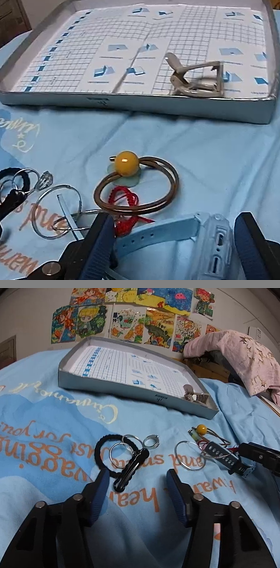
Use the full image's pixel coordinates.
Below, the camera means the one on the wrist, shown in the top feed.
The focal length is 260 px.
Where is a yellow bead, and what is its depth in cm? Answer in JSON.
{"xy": [127, 162], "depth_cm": 17.8}
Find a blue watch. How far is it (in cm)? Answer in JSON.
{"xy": [208, 264], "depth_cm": 10.6}
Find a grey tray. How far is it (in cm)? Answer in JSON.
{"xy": [136, 107], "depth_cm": 23.6}
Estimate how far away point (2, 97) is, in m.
0.281
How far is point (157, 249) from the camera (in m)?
0.133
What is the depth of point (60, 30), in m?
0.380
